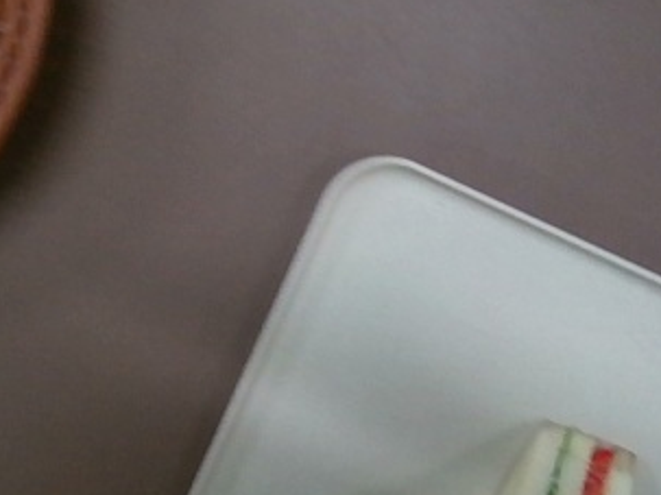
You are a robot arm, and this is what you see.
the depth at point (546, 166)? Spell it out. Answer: Forty-one centimetres
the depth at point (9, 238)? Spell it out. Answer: Forty-five centimetres
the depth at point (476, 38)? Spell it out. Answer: Forty-one centimetres
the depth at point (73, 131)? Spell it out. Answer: Forty-four centimetres
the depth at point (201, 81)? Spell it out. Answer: Forty-three centimetres
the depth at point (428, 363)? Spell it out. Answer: Forty-two centimetres
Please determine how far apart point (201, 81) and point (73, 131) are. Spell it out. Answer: Seven centimetres
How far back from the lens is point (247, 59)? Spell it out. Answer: Forty-two centimetres
